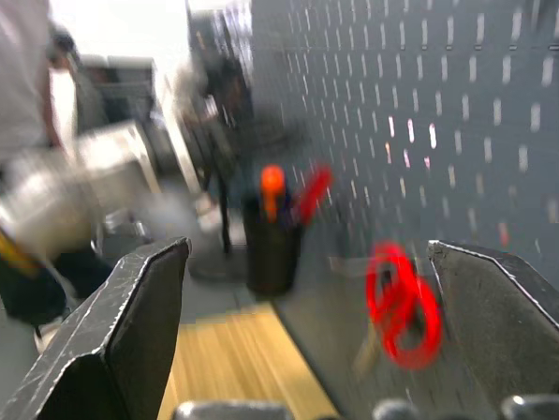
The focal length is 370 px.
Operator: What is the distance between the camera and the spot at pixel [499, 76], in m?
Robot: 0.214 m
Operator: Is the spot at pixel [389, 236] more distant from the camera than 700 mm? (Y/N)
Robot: N
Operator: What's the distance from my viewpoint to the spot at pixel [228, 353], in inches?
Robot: 21.7 in
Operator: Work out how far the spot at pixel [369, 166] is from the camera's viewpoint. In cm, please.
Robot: 34.2 cm
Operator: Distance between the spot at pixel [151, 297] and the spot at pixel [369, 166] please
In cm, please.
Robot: 29.5 cm
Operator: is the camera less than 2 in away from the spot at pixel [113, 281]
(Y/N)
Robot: N
